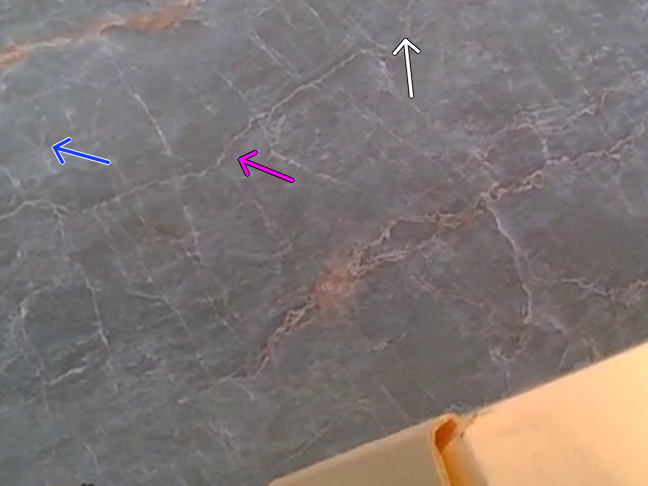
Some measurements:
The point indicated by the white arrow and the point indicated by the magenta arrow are 0.08 m apart.
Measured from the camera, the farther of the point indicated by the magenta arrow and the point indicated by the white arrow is the point indicated by the white arrow.
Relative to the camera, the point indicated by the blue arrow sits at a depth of 0.21 m.
